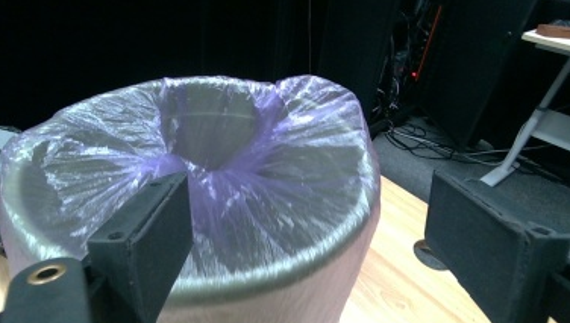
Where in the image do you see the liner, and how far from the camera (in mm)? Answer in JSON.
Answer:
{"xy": [209, 156], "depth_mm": 301}

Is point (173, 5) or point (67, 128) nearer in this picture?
point (67, 128)

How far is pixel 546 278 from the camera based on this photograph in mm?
66

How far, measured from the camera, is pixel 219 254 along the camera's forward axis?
144 millimetres

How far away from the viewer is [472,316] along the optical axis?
35.2 centimetres

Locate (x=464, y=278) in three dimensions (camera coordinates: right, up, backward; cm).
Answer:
(4.6, -3.0, -8.4)

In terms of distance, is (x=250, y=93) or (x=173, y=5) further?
(x=173, y=5)

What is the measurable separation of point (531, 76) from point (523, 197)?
595 millimetres

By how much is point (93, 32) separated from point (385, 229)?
137.3 cm

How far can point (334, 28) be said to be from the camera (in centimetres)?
154.1

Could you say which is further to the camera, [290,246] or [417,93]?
[417,93]

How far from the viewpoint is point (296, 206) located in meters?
0.175

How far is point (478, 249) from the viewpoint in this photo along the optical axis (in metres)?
0.078

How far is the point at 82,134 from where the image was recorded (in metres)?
0.203

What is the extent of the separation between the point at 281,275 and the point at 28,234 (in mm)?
115

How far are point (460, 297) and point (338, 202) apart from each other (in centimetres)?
28.6

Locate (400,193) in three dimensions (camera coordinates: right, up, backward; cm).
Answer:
(18.0, -4.9, -51.4)

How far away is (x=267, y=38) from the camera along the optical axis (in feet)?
5.657
